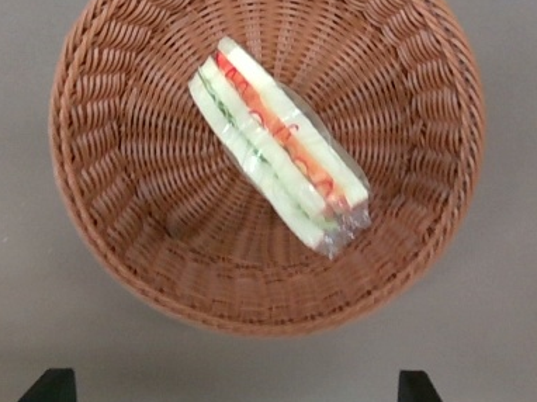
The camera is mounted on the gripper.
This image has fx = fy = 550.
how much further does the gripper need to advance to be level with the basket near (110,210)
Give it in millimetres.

about 237 mm

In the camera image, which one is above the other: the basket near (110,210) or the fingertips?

the basket near (110,210)

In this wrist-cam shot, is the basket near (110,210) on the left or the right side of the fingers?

left

